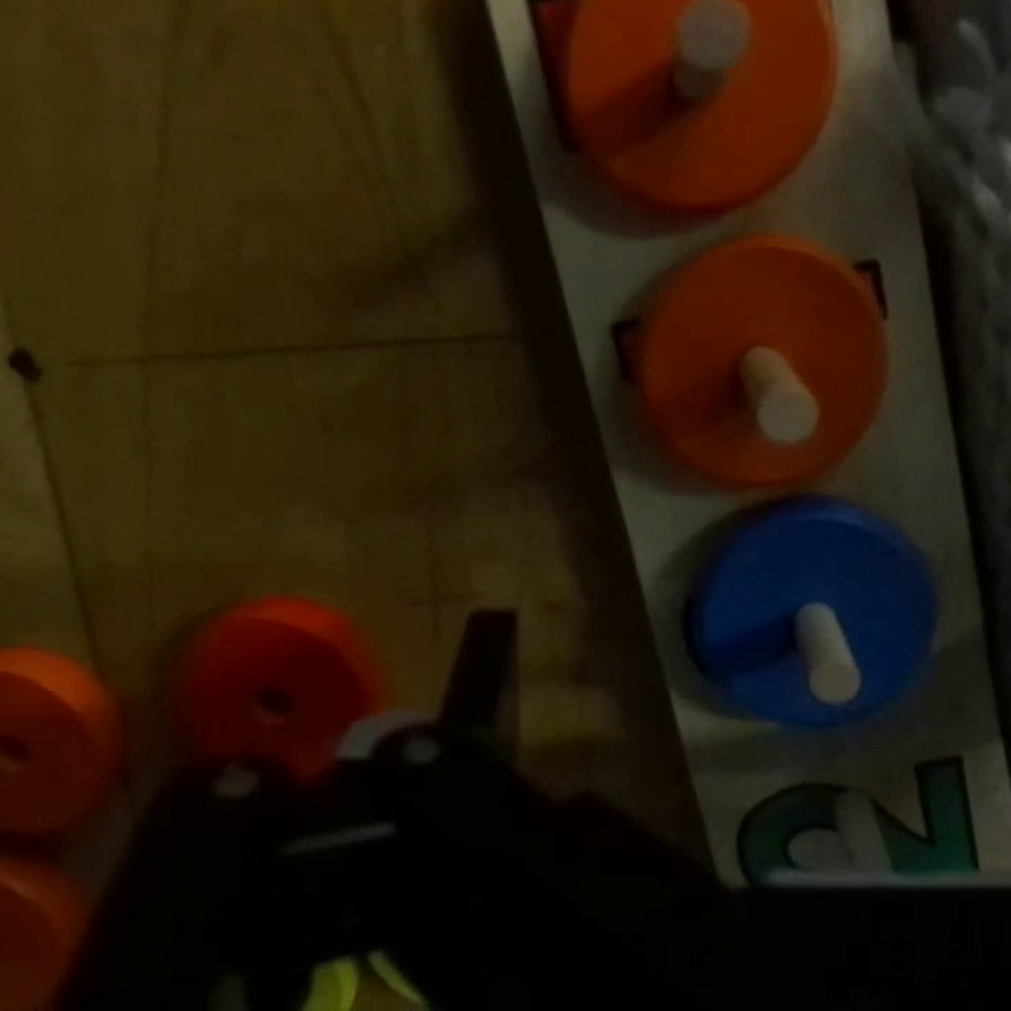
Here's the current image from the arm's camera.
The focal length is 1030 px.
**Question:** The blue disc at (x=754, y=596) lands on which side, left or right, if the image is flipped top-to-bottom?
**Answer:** right

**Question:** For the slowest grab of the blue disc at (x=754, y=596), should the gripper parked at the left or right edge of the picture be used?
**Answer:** left

